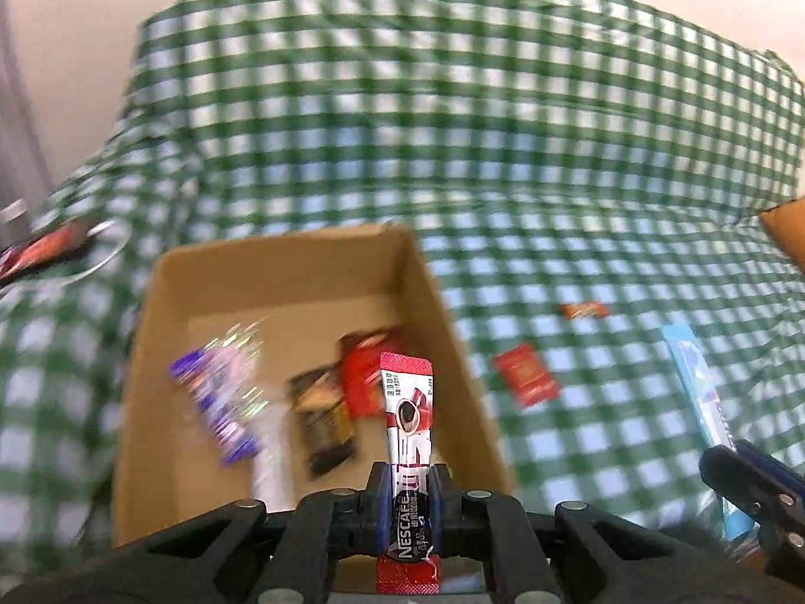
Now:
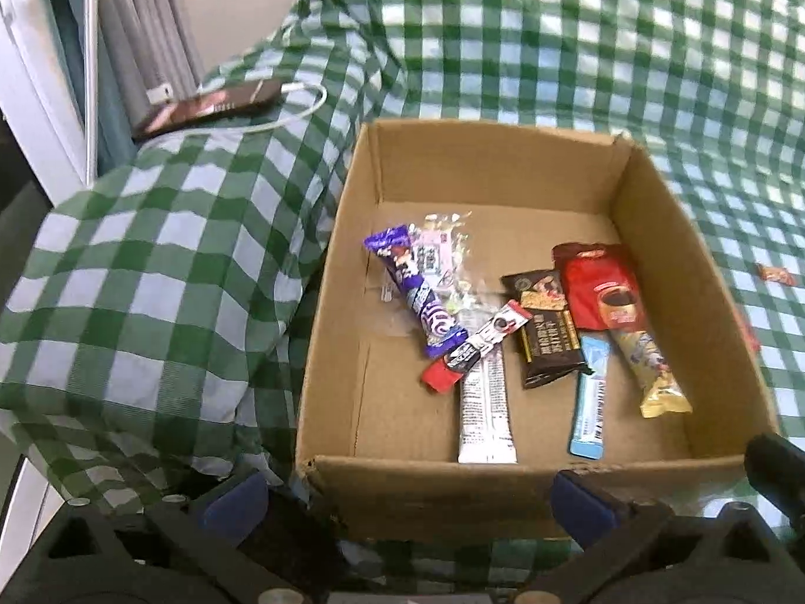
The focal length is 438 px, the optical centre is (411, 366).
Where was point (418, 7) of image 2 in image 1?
[225, 106]
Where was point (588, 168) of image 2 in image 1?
[366, 257]
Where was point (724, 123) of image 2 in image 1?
[534, 163]
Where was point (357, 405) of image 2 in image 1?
[177, 510]
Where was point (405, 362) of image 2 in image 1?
[211, 468]
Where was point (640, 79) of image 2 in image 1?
[441, 140]
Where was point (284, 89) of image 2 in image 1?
[94, 232]
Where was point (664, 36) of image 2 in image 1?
[463, 92]
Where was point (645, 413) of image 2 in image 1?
hidden
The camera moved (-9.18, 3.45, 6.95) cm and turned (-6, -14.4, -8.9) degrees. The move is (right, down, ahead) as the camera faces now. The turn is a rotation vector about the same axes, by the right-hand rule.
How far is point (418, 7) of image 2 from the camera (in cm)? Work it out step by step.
In image 1: (225, 106)
Lens distortion: too large to triangulate
Depth ≈ 49.0 cm
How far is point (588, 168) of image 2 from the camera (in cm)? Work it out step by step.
In image 1: (366, 257)
Lens distortion: too large to triangulate
Depth ≈ 39.3 cm
